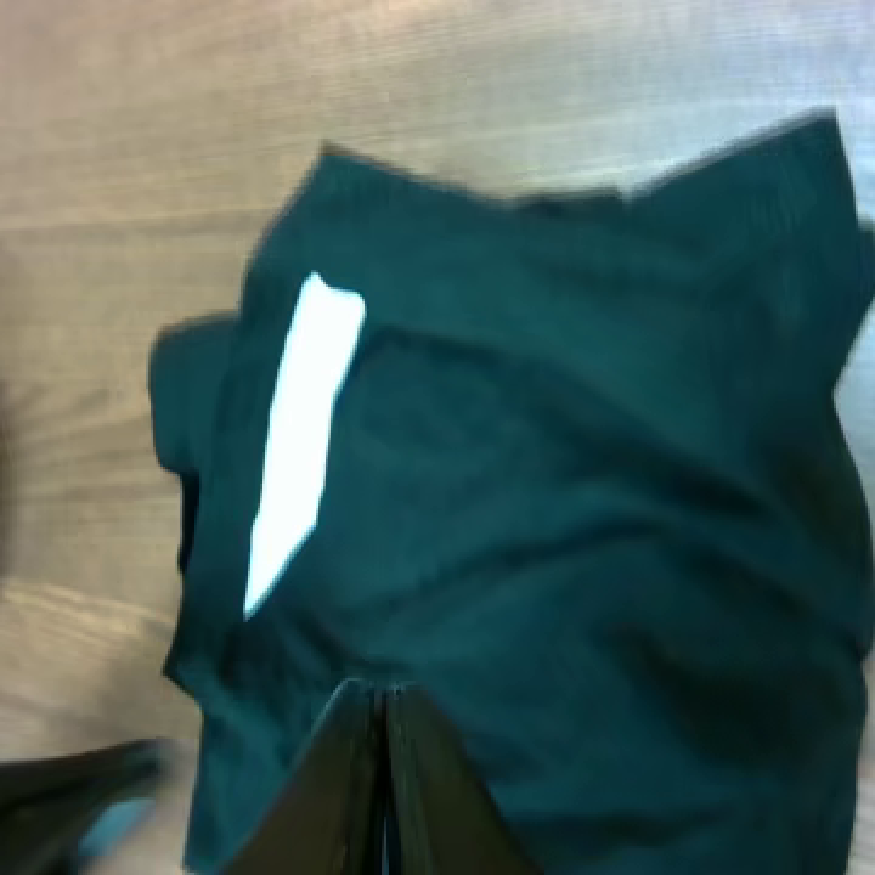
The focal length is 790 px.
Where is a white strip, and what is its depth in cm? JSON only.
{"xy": [326, 317], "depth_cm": 33.4}
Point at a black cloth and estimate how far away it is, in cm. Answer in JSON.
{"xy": [672, 356], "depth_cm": 28.4}
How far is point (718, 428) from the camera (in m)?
0.277
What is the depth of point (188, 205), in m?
0.412
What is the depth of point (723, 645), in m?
0.273
